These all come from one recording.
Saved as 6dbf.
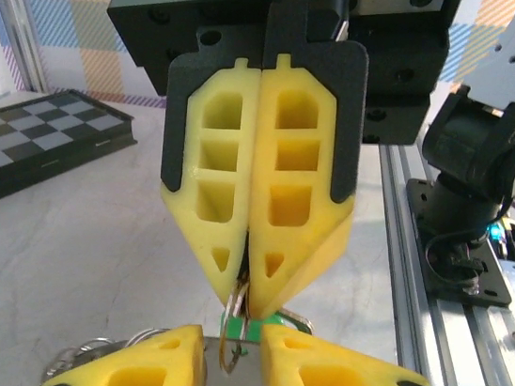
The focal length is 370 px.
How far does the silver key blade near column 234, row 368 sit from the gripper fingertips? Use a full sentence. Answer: From the fingertips, the distance to the silver key blade near column 234, row 368 comes to 1.1 cm.
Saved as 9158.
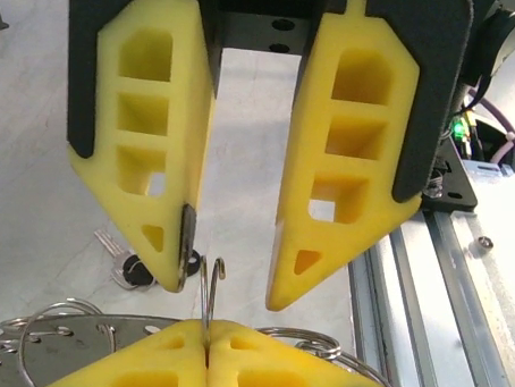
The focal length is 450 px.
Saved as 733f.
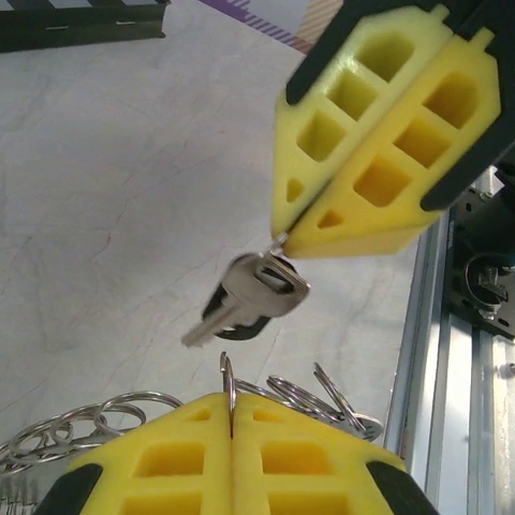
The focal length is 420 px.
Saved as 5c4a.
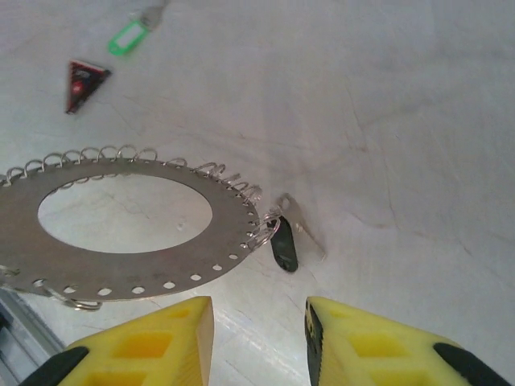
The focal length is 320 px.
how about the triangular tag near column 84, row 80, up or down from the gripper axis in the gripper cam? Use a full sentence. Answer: In the camera picture, the vertical way to aim at the triangular tag near column 84, row 80 is up.
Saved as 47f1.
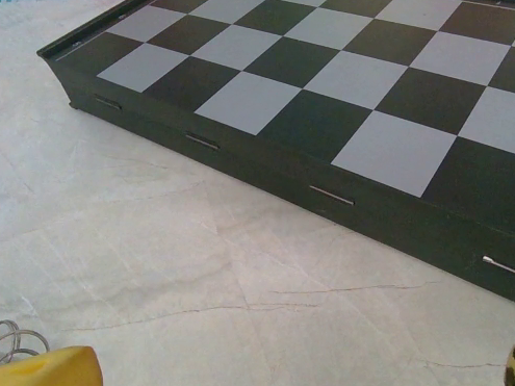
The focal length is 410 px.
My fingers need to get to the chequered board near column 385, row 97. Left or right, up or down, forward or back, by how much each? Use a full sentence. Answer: The gripper-frame move from the fingertips to the chequered board near column 385, row 97 is 4.1 cm to the right, 3.5 cm up and 13.3 cm forward.
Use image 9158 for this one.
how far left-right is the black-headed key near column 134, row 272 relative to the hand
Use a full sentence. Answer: The lateral shift required before the jaws line up with the black-headed key near column 134, row 272 is 4.2 cm to the left.
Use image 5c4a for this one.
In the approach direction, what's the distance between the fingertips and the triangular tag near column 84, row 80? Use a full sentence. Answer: Depth-wise, along the approach, the triangular tag near column 84, row 80 lies in front of the fingers by 29.4 cm.
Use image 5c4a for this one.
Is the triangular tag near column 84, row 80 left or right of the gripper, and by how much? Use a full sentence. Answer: The left-right offset of the triangular tag near column 84, row 80 with respect to the end effector is 18.8 cm to the left.
